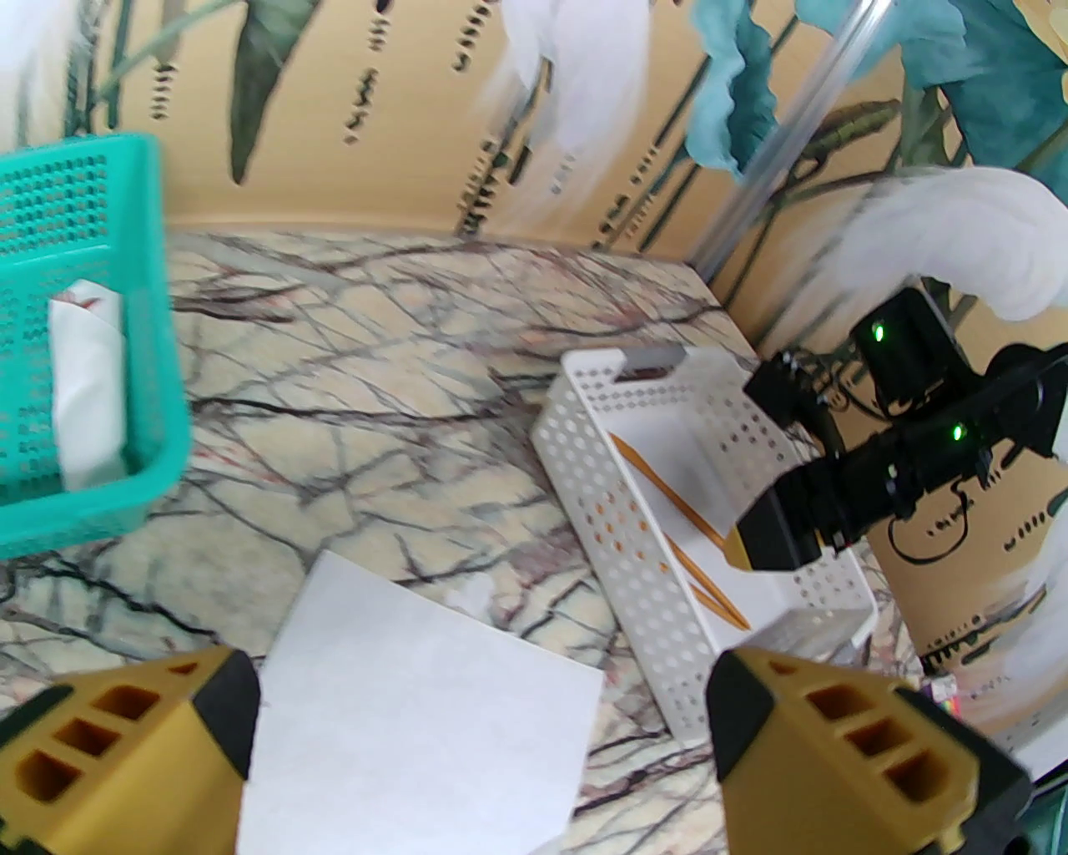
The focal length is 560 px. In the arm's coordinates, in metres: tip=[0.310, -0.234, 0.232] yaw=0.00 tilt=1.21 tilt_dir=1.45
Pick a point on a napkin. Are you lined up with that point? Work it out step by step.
Napkin: pixel (417, 708)
Where the gripper would land, going straight down: (326, 753)
Gap right in the image: about 0.051 m
Gap up in the image: about 0.033 m
Image right, in the arm's axes = (cos(yaw), sin(yaw)) = (cos(0.00), sin(0.00)) = (1.000, 0.000)
Image up, in the arm's axes = (-sin(yaw), cos(yaw)) = (0.000, 1.000)
Move = gap right * image right + gap up * image up = 0.051 * (1.000, 0.000) + 0.033 * (0.000, 1.000) = (0.051, 0.033) m
Goal = tip + move = (0.310, -0.234) + (0.051, 0.033) = (0.361, -0.201) m
Length of the move = sqrt(0.051^2 + 0.033^2) = 0.061 m
Lined up (within 0.02 m)? 0.061 >= 0.02, so no
